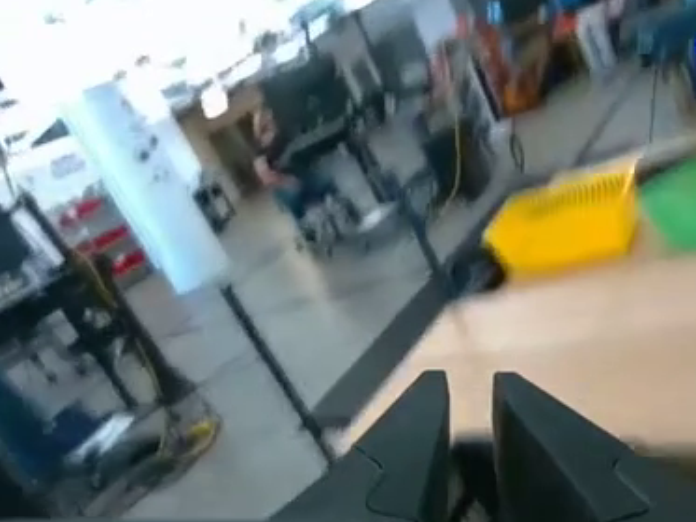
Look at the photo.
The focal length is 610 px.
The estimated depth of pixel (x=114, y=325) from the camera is 3.39 m.
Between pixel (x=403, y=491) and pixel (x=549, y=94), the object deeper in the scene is pixel (x=549, y=94).
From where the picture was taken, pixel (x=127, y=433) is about 3.12 m away.
